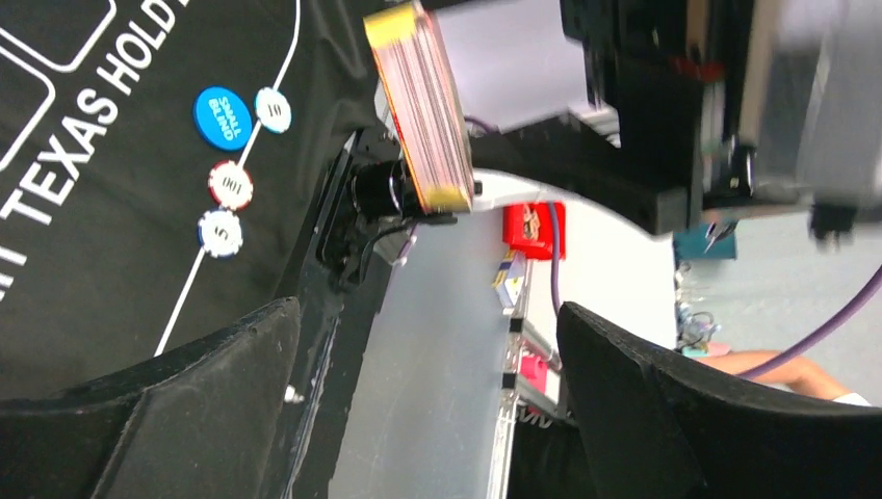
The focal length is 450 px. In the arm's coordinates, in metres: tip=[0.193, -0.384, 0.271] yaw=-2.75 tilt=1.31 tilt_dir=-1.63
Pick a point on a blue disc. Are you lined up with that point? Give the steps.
Blue disc: at (221, 114)
Where the gripper would land if lowered vertically: (82, 318)
Gap right in the picture ≈ 0.074 m
Gap up in the picture ≈ 0.168 m
Picture right, in the arm's axes = (cos(yaw), sin(yaw)) = (cos(-2.75), sin(-2.75)) = (-0.924, -0.382)
Picture up, in the arm's axes = (-sin(yaw), cos(yaw)) = (0.382, -0.924)
Move = gap right × picture right + gap up × picture up = 0.074 × (-0.924, -0.382) + 0.168 × (0.382, -0.924) = (-0.004, -0.183) m
Goal = tip + move = (0.193, -0.384) + (-0.004, -0.183) = (0.189, -0.567) m
Distance to move = √((-0.004)² + (-0.183)²) = 0.183 m
Lined up (within 0.02 m)? 0.183 ≥ 0.02, so no
